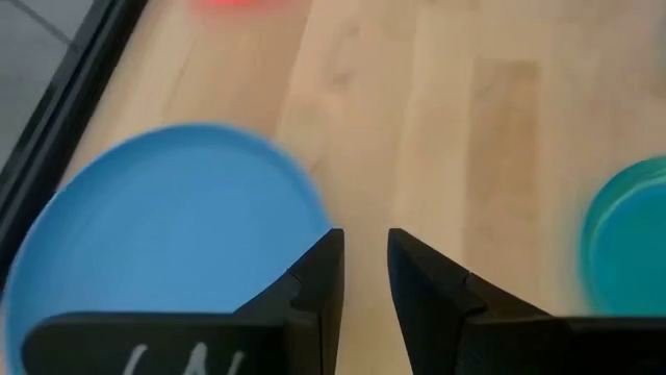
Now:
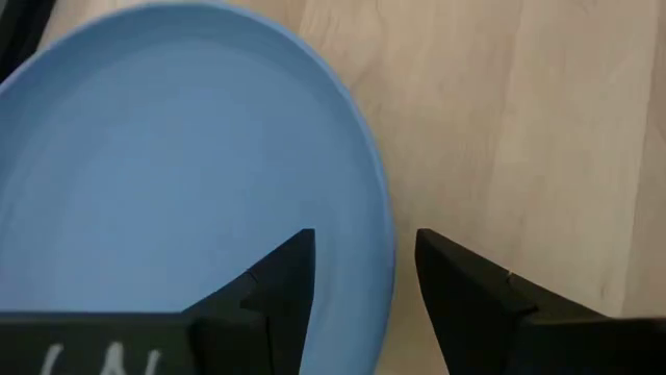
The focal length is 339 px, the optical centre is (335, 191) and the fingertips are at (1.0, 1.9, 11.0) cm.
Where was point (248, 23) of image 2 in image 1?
[240, 135]
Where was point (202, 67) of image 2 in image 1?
[208, 169]
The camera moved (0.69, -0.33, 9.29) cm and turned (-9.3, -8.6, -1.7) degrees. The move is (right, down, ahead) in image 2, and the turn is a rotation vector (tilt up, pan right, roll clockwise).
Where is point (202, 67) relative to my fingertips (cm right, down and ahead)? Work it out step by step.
Same point in image 1: (208, 169)
Lens distortion: small
Without the rotation = (208, 169) rotated by (9.3, 8.6, 1.7) degrees = (263, 112)
Shift in x = 263 - 202 = 61 px
Pixels from centre = 263 - 335 = -72 px
Depth = (focal length × move right - pixels from centre × move ahead) / shift = (339 × 0.69 - (-72) × 9.29) / 61 = (233.91 - (-668.88)) / 61 = 902.79 / 61 = 14.8 cm
Right of the camera = (x - centre x) × depth / focal length = (202 - 335) × 14.8 / 339 = -5.8 cm
Down from the camera = (y - centre y) × depth / focal length = (67 - 191) × 14.8 / 339 = -5.4 cm
From the fingertips = (right, down, depth) - fingertips = (-5.8, -5.4, 14.8) - (1.0, 1.9, 11.0) = (-6.8, -7.3, 3.8) cm
Between the fingers? no
